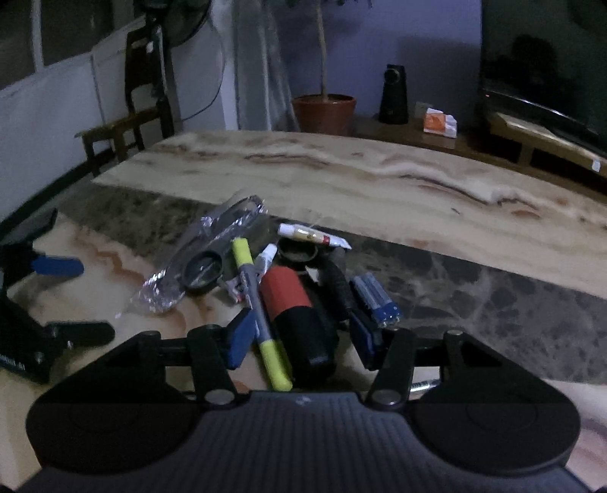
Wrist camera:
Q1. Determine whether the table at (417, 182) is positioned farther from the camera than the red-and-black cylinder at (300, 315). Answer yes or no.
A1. yes

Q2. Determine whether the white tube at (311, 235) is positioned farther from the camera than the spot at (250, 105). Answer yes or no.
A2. no

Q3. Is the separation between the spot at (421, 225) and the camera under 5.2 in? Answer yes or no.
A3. no

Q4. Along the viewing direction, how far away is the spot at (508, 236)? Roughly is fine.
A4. Roughly 24 cm from the viewpoint.

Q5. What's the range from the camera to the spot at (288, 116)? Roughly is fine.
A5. The depth is 117 cm.

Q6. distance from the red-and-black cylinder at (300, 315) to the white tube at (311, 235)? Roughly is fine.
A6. About 8 cm, straight-line.

